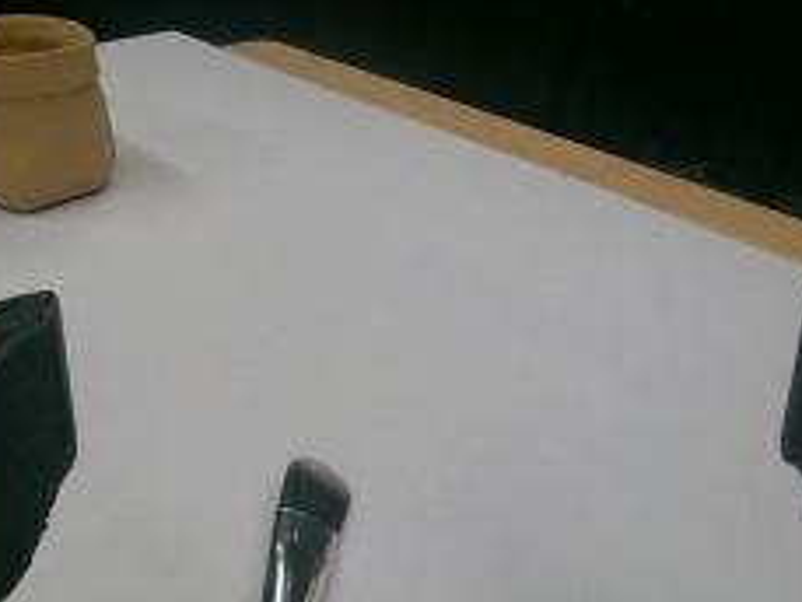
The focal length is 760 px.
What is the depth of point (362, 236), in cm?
37.1
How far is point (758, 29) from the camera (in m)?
1.808
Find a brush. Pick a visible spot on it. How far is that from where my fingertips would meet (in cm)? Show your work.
Where the fingertips would meet: pixel (416, 313), depth ≈ 11.2 cm
Brush: pixel (299, 568), depth ≈ 20.0 cm
Ahead = object depth - fingertip depth = 20.0 - 11.2 = 8.8 cm
Right of the fingertips ≈ -2.4 cm
Down from the fingertips ≈ 7.3 cm
Straight-line distance = √(ahead² + right² + down²) = √(8.8² + (-2.4)² + 7.3²) = 11.7 cm
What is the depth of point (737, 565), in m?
0.214
